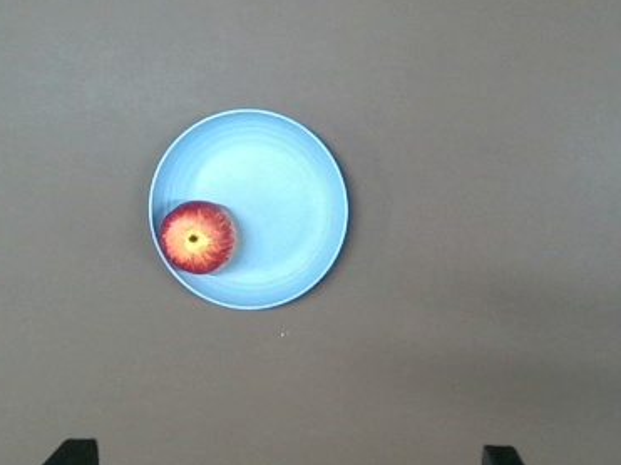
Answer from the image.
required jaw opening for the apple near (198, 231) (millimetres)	73
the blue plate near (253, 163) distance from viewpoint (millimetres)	656
